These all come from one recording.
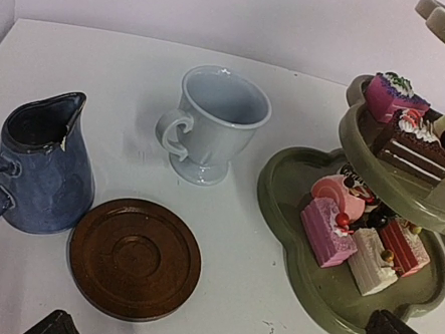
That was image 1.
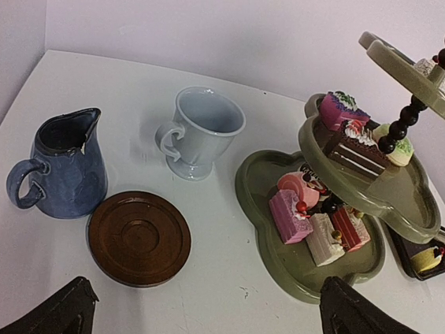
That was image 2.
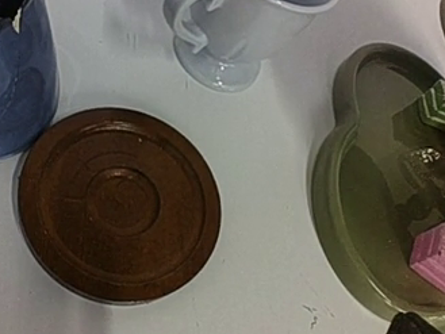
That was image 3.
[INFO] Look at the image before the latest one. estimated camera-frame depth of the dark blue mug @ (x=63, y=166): 21cm.
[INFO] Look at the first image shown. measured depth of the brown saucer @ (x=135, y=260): 27cm.
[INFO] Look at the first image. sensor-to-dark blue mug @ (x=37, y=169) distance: 22cm.
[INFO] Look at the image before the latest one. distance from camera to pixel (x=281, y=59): 56cm.
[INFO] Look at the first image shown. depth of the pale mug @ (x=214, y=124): 28cm.
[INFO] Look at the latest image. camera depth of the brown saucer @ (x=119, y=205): 24cm.
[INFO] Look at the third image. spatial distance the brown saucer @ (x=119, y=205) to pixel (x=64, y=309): 6cm.
